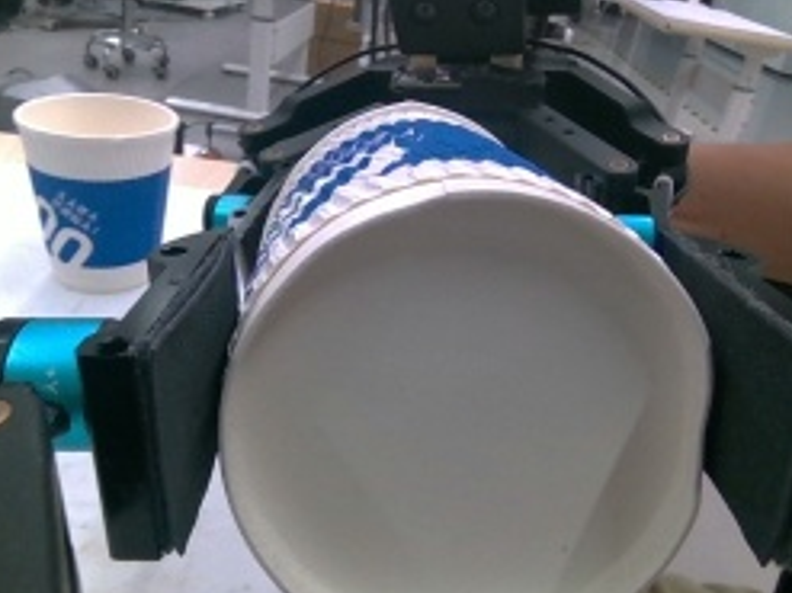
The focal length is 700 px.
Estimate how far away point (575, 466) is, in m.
0.087
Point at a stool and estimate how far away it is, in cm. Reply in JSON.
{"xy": [113, 43], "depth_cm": 317.5}
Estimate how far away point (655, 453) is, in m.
0.087
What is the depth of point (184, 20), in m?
4.235
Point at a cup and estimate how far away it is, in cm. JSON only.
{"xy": [101, 177], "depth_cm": 34.1}
